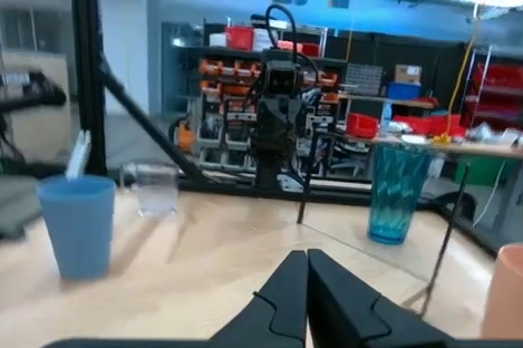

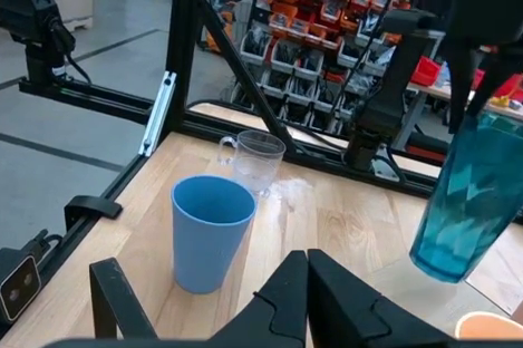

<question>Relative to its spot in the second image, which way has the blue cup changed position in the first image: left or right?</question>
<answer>left</answer>
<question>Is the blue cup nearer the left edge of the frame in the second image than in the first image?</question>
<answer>no</answer>
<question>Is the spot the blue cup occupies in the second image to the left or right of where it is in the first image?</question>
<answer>right</answer>
